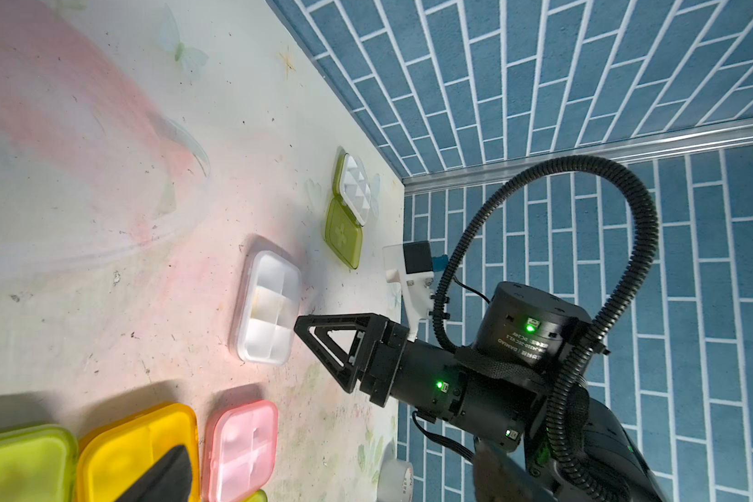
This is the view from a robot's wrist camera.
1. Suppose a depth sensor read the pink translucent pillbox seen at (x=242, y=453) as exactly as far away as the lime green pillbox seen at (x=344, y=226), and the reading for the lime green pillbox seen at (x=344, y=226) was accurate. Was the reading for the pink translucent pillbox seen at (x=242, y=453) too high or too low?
too high
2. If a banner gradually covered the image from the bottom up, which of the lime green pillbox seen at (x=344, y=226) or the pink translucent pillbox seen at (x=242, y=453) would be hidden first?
the pink translucent pillbox
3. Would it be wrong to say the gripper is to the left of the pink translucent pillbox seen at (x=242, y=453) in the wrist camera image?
yes
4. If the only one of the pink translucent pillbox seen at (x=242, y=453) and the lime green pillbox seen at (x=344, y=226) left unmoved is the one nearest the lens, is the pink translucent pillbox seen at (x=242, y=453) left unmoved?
yes
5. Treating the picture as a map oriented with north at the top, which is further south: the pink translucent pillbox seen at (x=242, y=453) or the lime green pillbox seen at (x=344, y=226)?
the pink translucent pillbox
